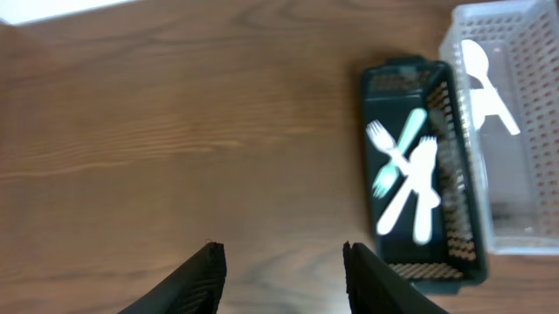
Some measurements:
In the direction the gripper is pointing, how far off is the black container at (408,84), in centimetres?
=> 36.9
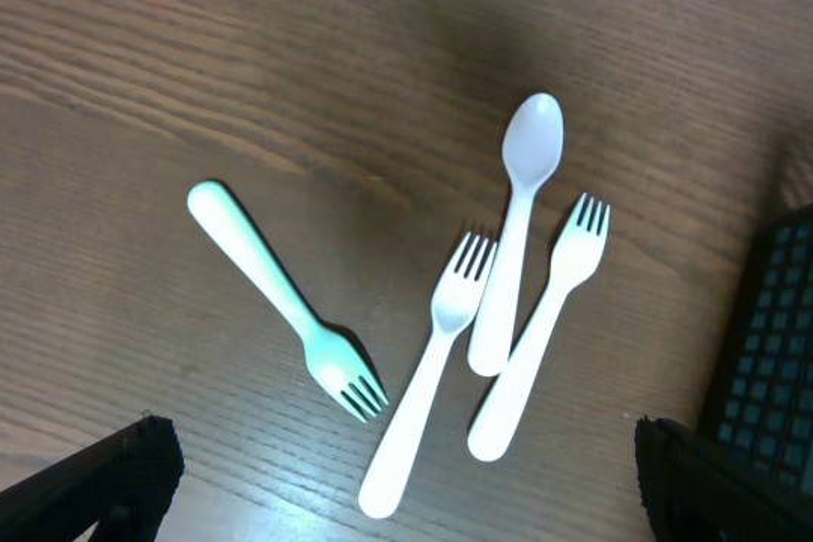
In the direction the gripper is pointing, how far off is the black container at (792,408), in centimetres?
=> 9.4
